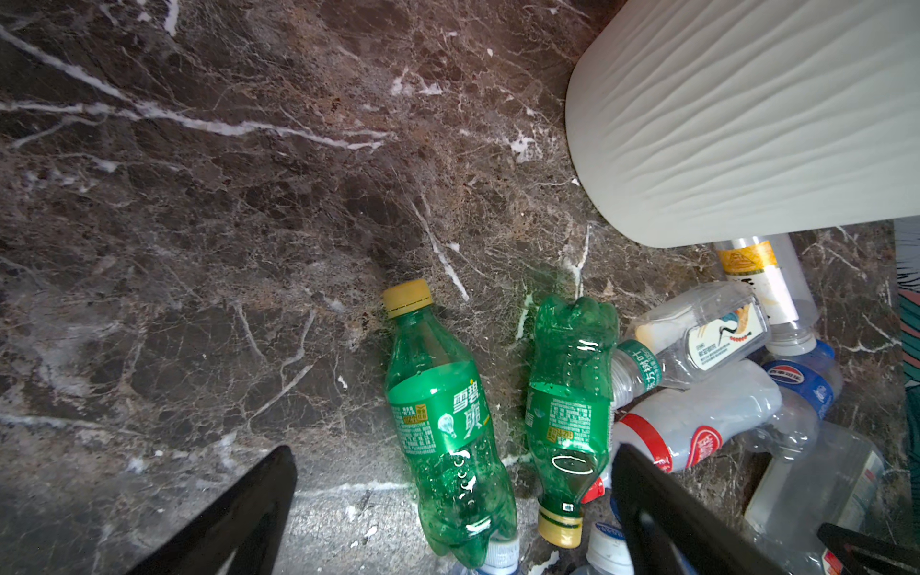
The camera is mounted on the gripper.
**Question:** Would the yellow label at (745, 260) need to move right or left in this photo to end up aligned with the gripper?
[a] right
[b] left
**Answer:** b

**Question:** Depth from the camera, the green bottle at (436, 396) as reference: is the yellow label at (745, 260) closer or farther?
[a] closer
[b] farther
**Answer:** b

**Question:** I need the image direction: is the yellow label at (745, 260) up or down from the blue label at (790, 374) in this shot?
[a] up
[b] down
**Answer:** a

**Question:** From the camera's viewpoint, does the green bottle sit closer or farther than the blue label at (790, 374)?
[a] closer
[b] farther
**Answer:** a

**Question:** Which way along the image's horizontal axis does the green bottle need to go to meet the yellow label at (745, 260)? Choose left or right.
[a] left
[b] right
**Answer:** b

**Question:** which direction does the blue label at (790, 374) need to be dragged to reach the green bottle, right or left?
[a] left
[b] right
**Answer:** a

**Question:** In the frame, which way do you look from the green bottle to find the yellow label at (745, 260): down or up?
[a] up
[b] down
**Answer:** a

